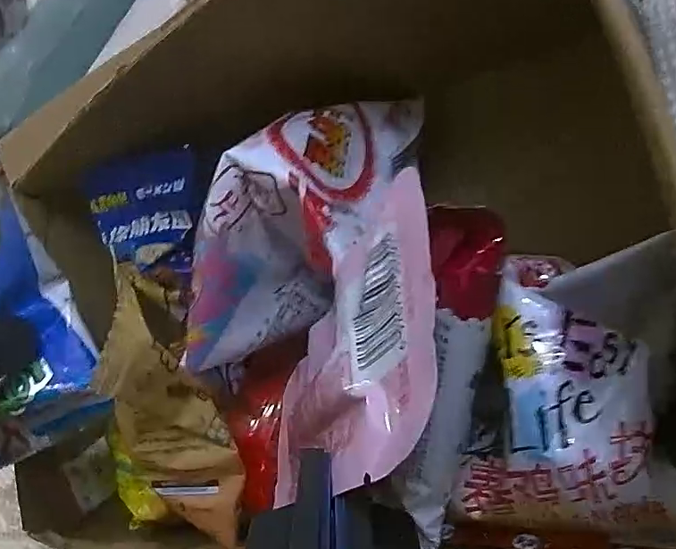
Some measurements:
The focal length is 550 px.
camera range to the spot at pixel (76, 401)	7 inches
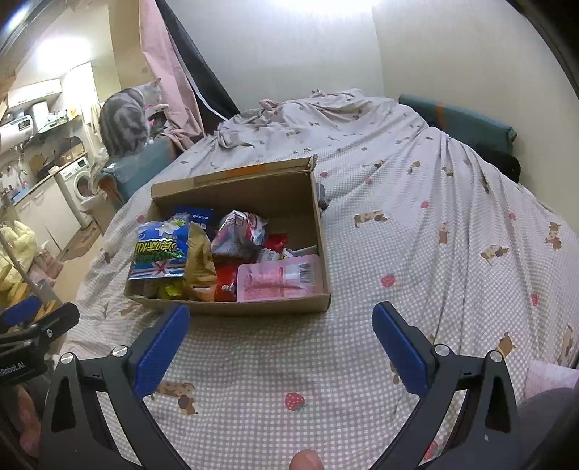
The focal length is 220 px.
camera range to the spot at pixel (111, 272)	16 inches
